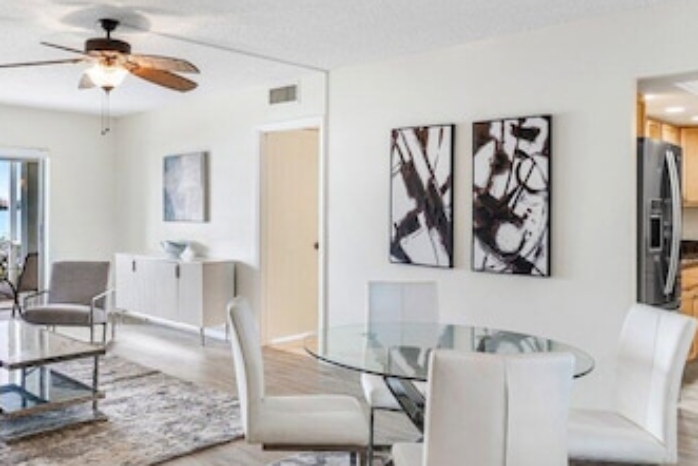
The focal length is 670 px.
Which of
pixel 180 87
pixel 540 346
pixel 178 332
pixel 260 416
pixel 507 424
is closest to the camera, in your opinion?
pixel 507 424

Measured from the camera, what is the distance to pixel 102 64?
144 inches

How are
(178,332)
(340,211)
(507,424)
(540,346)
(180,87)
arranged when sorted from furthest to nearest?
(178,332) > (340,211) > (180,87) > (540,346) > (507,424)

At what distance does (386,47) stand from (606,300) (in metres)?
2.19

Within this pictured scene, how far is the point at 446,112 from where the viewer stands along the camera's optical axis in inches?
195

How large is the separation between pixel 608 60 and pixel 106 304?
15.5 ft

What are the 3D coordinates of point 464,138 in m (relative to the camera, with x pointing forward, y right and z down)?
(4.86, 0.77, -0.67)

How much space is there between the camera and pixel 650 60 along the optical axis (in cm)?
414

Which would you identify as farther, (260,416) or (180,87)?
(180,87)

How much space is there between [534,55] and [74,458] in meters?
3.68

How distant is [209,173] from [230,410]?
3.12 m

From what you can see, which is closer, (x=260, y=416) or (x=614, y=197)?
(x=260, y=416)

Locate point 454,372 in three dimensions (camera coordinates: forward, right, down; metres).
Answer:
(2.09, 0.30, 0.41)

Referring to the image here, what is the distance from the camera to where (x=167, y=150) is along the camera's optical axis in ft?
23.8

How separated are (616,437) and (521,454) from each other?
819mm

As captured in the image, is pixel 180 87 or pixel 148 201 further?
pixel 148 201

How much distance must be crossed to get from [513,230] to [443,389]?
2664 millimetres

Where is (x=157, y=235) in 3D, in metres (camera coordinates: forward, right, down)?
(7.42, -2.21, 0.03)

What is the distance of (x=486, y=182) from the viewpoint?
4731 mm

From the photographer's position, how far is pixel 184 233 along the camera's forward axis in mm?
7094

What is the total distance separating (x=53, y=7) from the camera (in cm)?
358

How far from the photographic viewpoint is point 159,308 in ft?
21.8

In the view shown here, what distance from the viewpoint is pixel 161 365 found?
5.39 m
